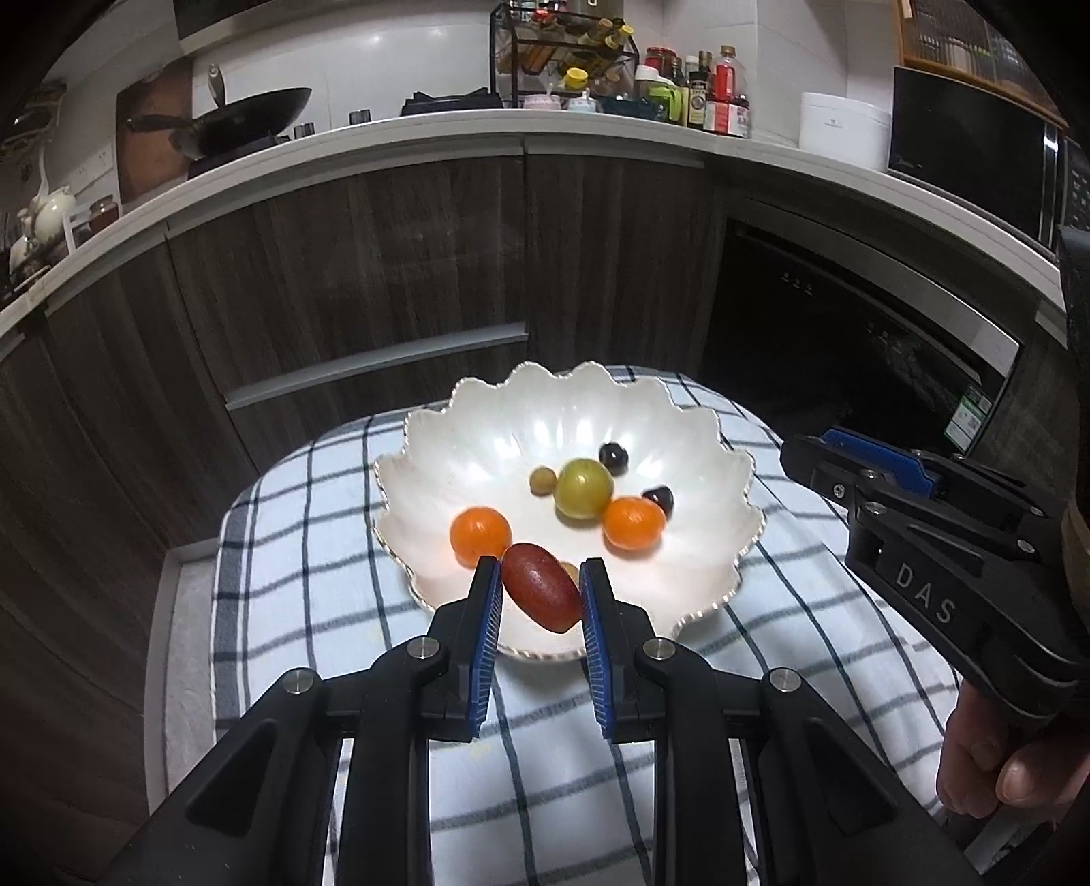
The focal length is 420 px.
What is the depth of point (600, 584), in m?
0.104
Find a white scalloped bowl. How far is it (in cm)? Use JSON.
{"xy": [476, 436], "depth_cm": 37.3}
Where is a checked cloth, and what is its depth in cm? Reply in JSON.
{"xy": [306, 517], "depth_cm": 33.4}
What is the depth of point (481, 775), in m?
0.197
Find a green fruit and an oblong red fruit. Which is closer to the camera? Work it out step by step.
Green fruit: pixel (583, 488), depth ≈ 30.8 cm
Oblong red fruit: pixel (541, 593), depth ≈ 11.1 cm
Depths: 11.1 < 30.8
Answer: oblong red fruit
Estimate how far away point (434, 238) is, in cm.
57.0
